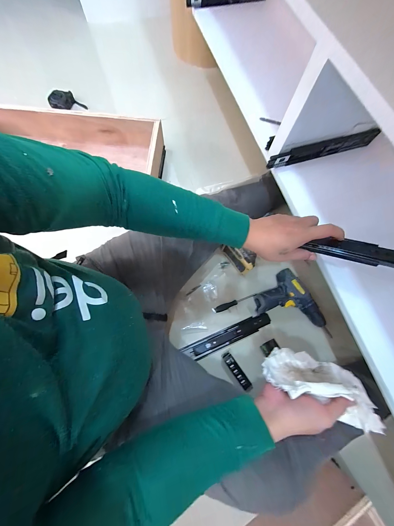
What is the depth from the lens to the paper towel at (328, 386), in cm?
35.9
